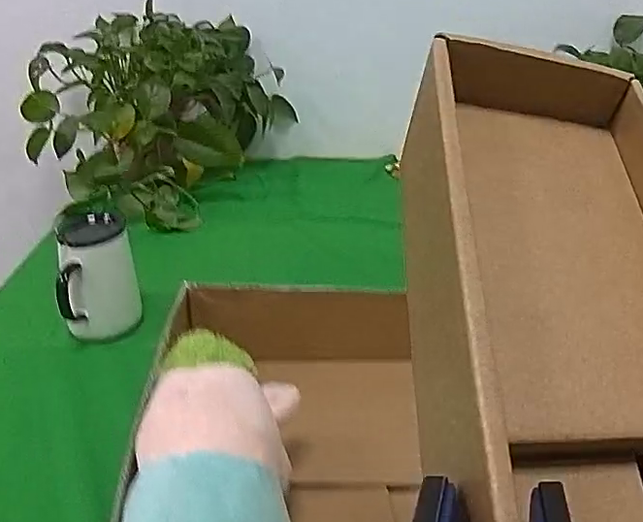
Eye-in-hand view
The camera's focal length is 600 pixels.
Which is further off, the spot at pixel (99, 23) or the spot at pixel (592, 134)?
the spot at pixel (99, 23)
From where the camera sits, does the spot at pixel (575, 47) lie nearer than the spot at pixel (560, 416)?
no
Out of the spot at pixel (170, 258) and the spot at pixel (558, 235), which one is the farther away?
the spot at pixel (170, 258)
Estimate the distance from the camera to the spot at pixel (527, 213).
approximately 183mm
